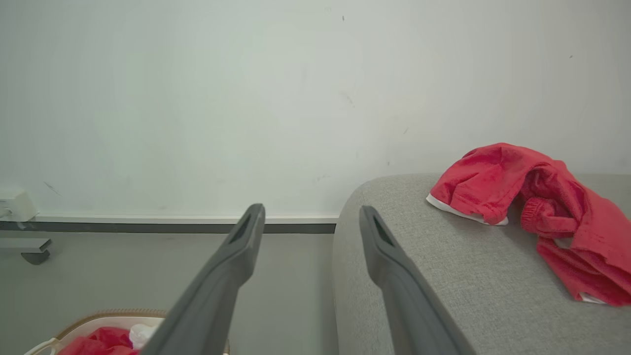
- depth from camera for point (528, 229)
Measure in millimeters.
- 243 mm
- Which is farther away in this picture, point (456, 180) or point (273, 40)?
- Point (273, 40)
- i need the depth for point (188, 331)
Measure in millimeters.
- 57 mm
